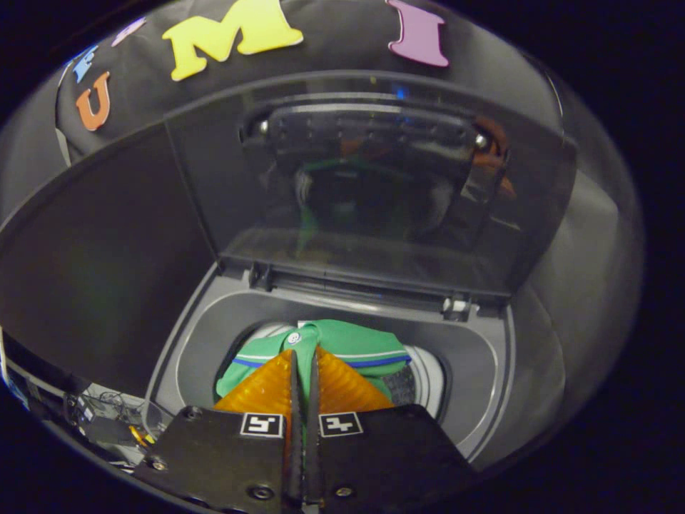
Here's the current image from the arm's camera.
Operator: Going by depth from the camera, is the spot at pixel (384, 369) the nearer one relative to the spot at pixel (271, 407)?
A. No B. Yes
Robot: A
Operator: What is the distance between the spot at pixel (478, 253) and the spot at pixel (250, 323), measured point to point?
A. 320 mm B. 30 mm C. 66 mm D. 146 mm
Robot: A
Operator: I need the actual distance from the spot at pixel (271, 407) to the spot at pixel (467, 298), not the on-screen one.
A. 811 mm B. 289 mm C. 1357 mm D. 484 mm
Robot: B
Operator: Compute the depth of the spot at pixel (361, 405) in camera coordinates.
A. 23 mm B. 44 mm C. 13 mm D. 81 mm
Robot: D
Operator: Find the distance between the spot at pixel (361, 405) and the spot at pixel (330, 195).
A. 416 mm B. 198 mm
Robot: B
Operator: Depth reading at the spot at pixel (250, 323)?
A. 306 mm B. 180 mm
Robot: A
Operator: What's the camera's distance to the spot at pixel (467, 298)?
A. 283 mm B. 600 mm
Robot: A
Operator: the depth at the spot at pixel (330, 195)?
A. 219 mm B. 476 mm
Robot: A
